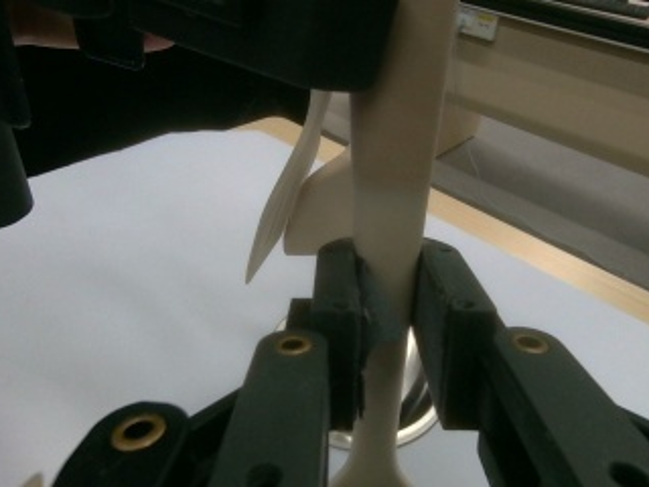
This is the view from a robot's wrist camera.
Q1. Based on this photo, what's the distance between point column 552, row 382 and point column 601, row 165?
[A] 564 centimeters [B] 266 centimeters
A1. [B]

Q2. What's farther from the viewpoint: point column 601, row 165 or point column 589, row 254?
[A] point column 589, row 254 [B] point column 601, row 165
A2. [B]

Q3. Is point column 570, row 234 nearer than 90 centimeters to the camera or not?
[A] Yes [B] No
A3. [B]

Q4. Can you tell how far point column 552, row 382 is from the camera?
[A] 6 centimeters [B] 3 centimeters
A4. [A]

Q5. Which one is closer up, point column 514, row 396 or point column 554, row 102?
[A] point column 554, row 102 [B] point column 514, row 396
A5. [B]

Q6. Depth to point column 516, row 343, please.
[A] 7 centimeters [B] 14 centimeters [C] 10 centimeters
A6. [A]

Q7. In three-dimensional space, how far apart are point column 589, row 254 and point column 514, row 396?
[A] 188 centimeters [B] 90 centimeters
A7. [A]

